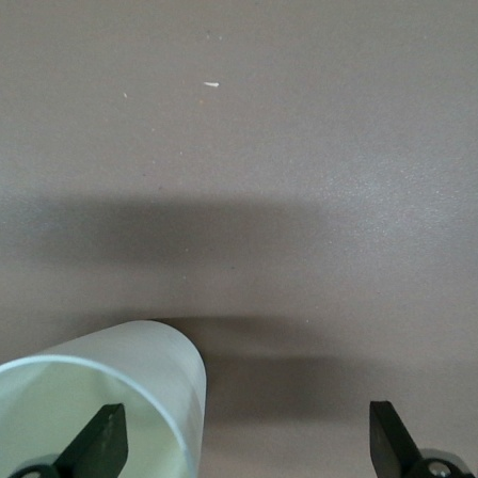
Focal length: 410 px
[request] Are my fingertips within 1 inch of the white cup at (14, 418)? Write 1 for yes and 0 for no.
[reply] 0
